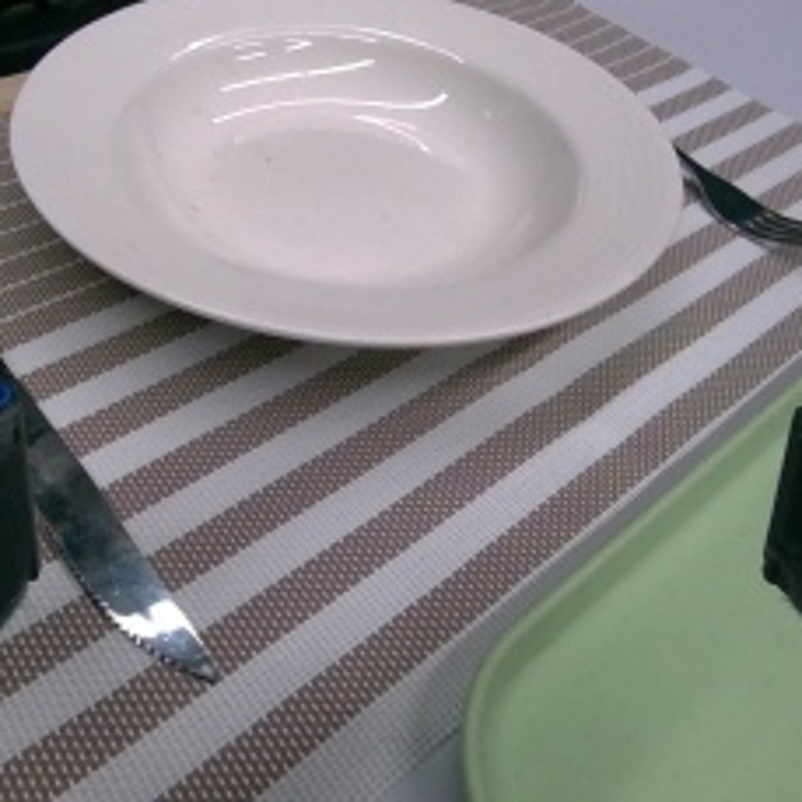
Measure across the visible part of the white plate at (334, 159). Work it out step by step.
Real size ≈ 20.0 cm
Edge pixels: (11, 126), (679, 201)
Size in pixels = √((679 - 11)² + (201 - 126)²) = 672 px
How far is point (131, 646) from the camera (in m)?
0.161
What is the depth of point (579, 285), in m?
0.200
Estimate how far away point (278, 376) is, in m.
0.215
